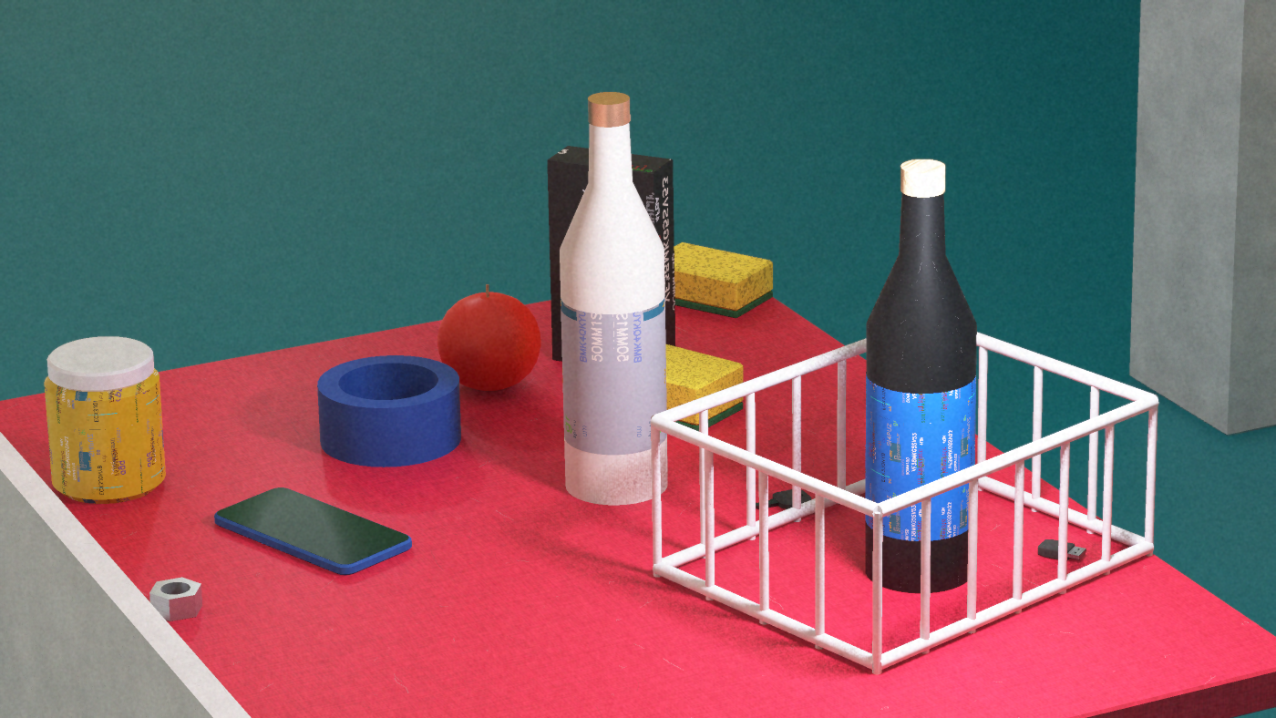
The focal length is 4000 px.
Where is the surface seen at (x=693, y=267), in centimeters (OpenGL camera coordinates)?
(4.6, 7.6, -330.9)

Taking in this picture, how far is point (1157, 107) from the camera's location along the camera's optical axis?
15.139 feet

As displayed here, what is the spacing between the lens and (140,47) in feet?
20.016

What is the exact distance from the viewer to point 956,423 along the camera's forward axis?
274.6 cm

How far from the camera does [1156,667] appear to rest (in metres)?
2.671

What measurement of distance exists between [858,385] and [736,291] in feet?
0.588

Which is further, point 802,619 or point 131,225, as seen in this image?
point 131,225

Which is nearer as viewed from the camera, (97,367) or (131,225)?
(97,367)

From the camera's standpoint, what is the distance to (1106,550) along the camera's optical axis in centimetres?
280.2

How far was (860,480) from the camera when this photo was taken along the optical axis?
2946mm

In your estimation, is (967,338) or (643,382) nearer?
(967,338)

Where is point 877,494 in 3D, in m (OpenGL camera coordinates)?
(0.166, -0.094, -2.775)

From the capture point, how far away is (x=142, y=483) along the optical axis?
2.955m

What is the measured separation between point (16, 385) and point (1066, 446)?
7.617 ft

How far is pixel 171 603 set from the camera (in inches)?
108.61

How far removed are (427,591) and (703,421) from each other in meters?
0.227

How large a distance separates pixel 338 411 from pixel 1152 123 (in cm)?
184.3
